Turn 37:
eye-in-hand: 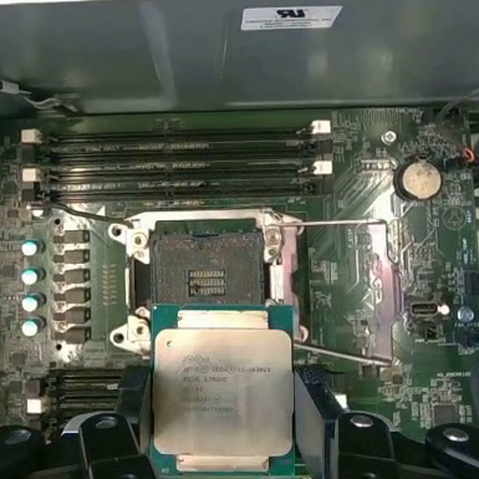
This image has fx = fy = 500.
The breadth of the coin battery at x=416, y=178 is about 1 inch.
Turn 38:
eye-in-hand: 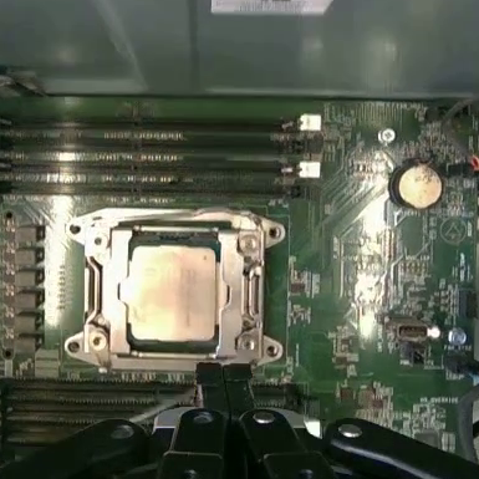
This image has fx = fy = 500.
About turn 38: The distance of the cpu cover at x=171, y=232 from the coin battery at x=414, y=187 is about 5 inches.
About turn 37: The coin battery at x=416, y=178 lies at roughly 10 inches from the camera.
